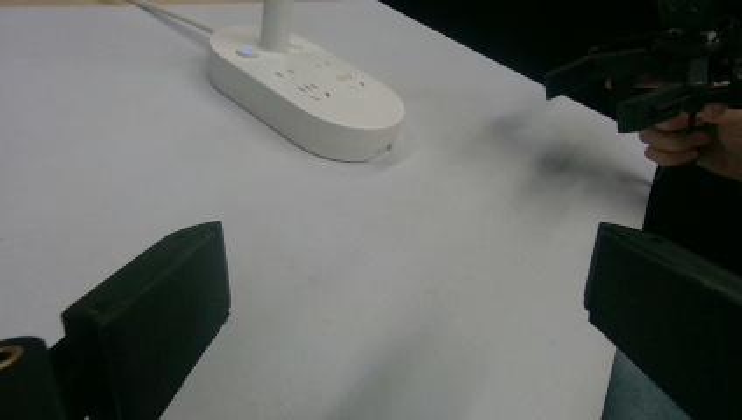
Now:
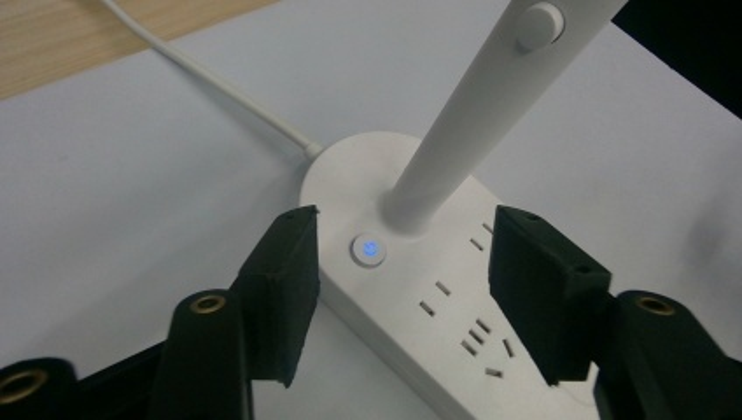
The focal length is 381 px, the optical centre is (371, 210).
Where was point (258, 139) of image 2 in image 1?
[194, 40]
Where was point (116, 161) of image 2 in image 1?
[103, 33]
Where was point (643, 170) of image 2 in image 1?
[464, 92]
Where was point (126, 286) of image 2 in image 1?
[99, 69]
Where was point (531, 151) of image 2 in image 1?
[381, 73]
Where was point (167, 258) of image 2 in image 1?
[126, 66]
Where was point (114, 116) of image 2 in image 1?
[105, 20]
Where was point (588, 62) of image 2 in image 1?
[433, 51]
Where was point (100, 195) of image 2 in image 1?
[90, 41]
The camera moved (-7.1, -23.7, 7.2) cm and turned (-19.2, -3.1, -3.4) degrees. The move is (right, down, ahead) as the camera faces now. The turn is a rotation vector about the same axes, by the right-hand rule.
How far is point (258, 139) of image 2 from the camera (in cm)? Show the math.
In image 1: (194, 40)
Lens distortion: small
Corrected for the turn = (194, 40) rotated by (19.2, 3.1, 3.4) degrees = (194, -154)
Disparity in y = -154 - 139 = -293 px
Pixels from centre = -154 - 210 = -364 px
Depth = (focal length × move down - pixels from centre × move ahead) / disparity = (381 × (-23.7) - (-364) × 7.2) / (-293) = (-9029.7 - (-2620.8)) / (-293) = -6408.9 / (-293) = 21.9 cm
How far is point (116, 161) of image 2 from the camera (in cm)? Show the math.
In image 1: (103, 33)
Lens distortion: small
Corrected for the turn = (103, 33) rotated by (19.2, 3.1, 3.4) degrees = (85, -167)
Disparity in y = -167 - 161 = -328 px
Pixels from centre = -167 - 210 = -377 px
Depth = (focal length × move down - pixels from centre × move ahead) / disparity = (381 × (-23.7) - (-377) × 7.2) / (-328) = (-9029.7 - (-2714.4)) / (-328) = -6315.3 / (-328) = 19.3 cm
